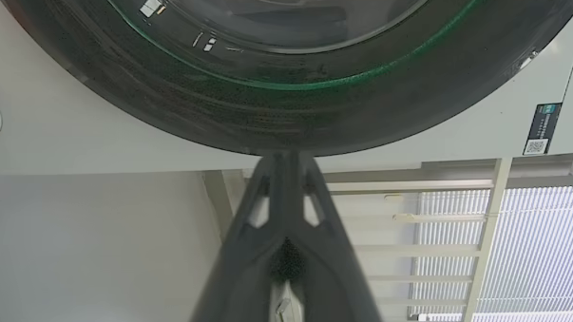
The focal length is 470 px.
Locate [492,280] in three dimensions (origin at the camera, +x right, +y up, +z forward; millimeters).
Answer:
(928, -537, 2114)

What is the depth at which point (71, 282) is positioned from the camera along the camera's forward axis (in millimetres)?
946

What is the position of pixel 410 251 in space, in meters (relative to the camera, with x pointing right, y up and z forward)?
(0.526, -0.382, 2.000)

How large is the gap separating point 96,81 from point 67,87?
0.215 ft

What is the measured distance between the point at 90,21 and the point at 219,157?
0.183 metres

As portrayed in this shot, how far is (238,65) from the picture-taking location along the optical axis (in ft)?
1.473

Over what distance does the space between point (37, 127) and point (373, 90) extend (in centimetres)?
35.8

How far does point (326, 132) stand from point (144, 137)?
7.58 inches

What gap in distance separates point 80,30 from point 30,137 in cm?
17.2

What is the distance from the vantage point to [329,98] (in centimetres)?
44.5

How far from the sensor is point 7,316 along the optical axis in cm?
75.6

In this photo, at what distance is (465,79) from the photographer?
1.308 ft

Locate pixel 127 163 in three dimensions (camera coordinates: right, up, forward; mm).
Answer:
(-173, -3, 507)

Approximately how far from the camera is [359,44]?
0.432m

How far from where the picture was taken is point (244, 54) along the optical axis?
0.448m

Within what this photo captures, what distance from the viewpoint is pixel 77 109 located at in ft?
1.558

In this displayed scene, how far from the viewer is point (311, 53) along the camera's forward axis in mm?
443

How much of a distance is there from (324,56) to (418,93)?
0.095 m
